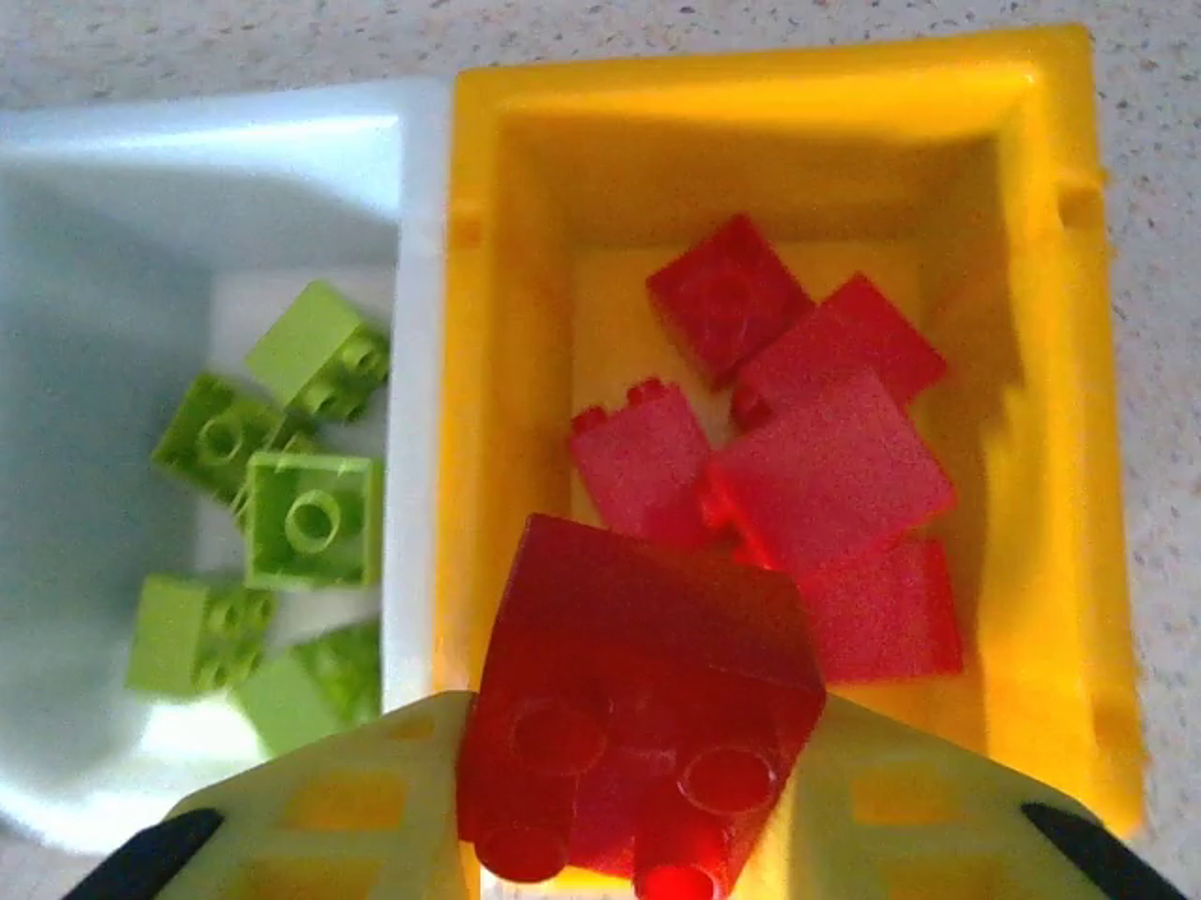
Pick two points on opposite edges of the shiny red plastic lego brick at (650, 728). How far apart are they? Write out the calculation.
Real span ≈ 3.1 cm
Endpoints: (480, 685), (793, 765)
Span in the image = √((793 − 480)² + (765 − 685)²) = 323 px
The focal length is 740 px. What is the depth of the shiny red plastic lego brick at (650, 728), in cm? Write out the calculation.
Depth = focal length × real span ÷ span in the image = 740 × 3.1 ÷ 323 = 7.1 cm
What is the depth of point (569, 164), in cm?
16.0
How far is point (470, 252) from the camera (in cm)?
14.4
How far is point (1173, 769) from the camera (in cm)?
18.6
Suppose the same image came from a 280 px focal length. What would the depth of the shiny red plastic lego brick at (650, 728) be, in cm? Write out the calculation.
Depth = focal length × real span ÷ span in the image = 280 × 3.1 ÷ 323 = 2.7 cm
